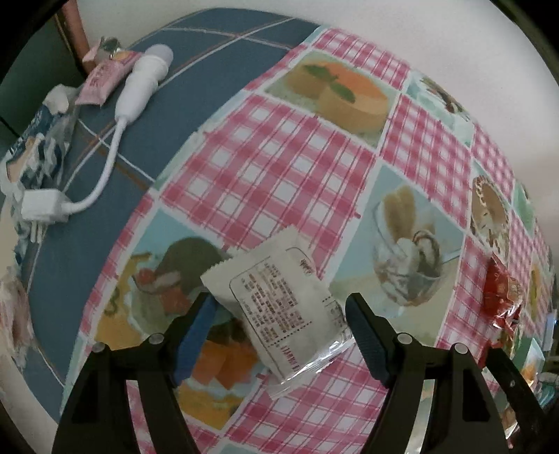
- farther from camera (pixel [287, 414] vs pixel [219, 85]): pixel [219, 85]
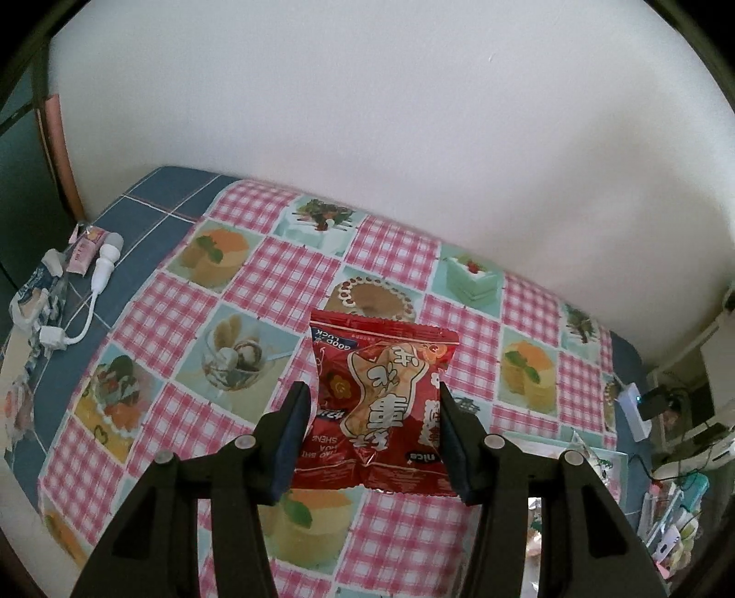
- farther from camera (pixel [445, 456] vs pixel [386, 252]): pixel [386, 252]
